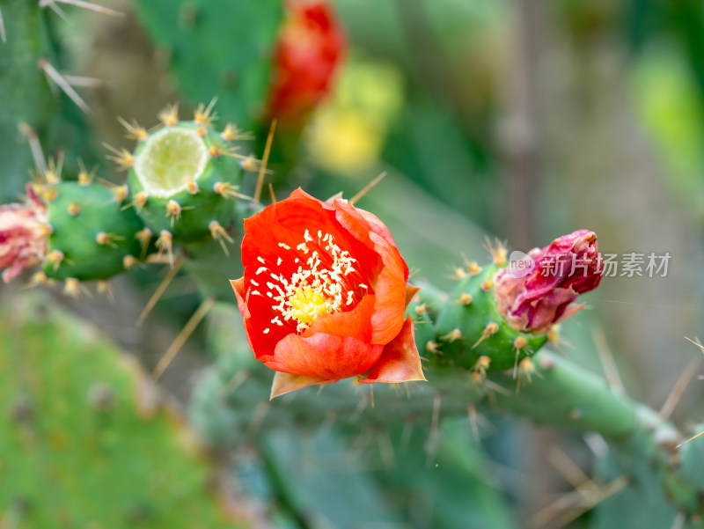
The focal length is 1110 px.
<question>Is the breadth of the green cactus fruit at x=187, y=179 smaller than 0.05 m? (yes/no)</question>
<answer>Yes</answer>
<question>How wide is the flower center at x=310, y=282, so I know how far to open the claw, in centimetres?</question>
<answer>The flower center at x=310, y=282: about 2.9 cm.</answer>
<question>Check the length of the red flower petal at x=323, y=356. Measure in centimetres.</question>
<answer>close to 3.0 cm</answer>
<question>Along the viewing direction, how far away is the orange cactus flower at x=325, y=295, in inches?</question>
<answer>Somewhere near 12.2 in.</answer>
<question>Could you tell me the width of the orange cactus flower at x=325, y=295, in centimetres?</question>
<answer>Approximately 4.6 cm.</answer>
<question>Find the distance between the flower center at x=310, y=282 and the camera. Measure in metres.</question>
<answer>Depth: 0.310 m.</answer>
